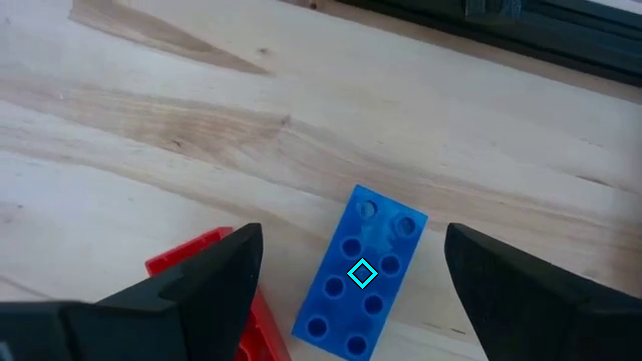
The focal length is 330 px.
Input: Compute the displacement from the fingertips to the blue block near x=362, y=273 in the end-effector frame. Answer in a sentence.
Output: Move 0.4 cm to the right, 2.4 cm down and 1.3 cm forward.
